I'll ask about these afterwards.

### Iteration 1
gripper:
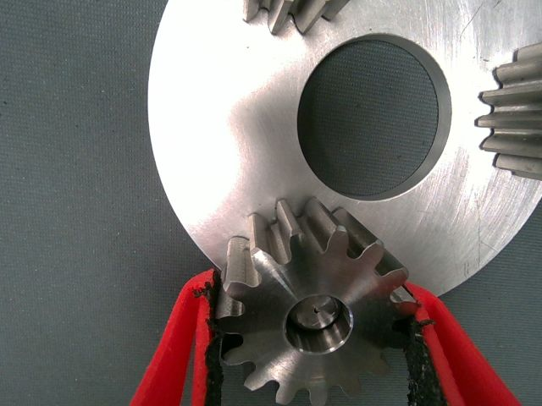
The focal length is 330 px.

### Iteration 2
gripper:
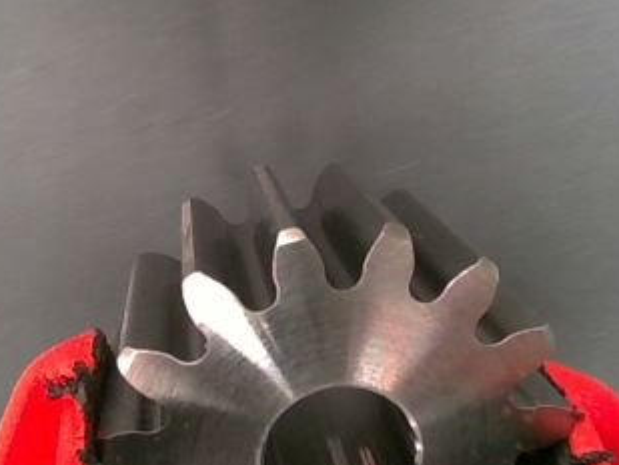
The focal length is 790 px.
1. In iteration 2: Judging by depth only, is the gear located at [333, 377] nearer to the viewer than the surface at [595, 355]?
yes

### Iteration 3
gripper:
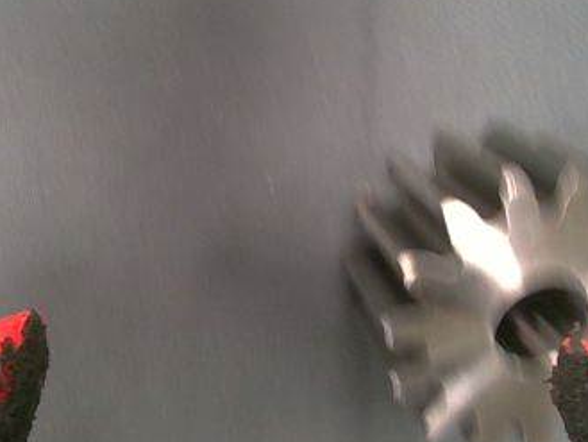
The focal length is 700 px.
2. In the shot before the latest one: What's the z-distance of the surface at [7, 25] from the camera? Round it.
Somewhere near 12 cm.
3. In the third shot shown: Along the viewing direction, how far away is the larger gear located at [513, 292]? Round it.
It's 11 cm away.
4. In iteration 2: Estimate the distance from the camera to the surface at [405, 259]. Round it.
It's 8 cm away.
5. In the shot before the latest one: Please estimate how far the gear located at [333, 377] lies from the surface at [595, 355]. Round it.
~10 cm
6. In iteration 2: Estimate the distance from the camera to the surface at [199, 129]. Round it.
Depth: 13 cm.
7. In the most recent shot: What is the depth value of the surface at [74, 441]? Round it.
Its depth is about 14 cm.
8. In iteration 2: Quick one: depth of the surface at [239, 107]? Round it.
The surface at [239, 107] sits about 13 cm away.
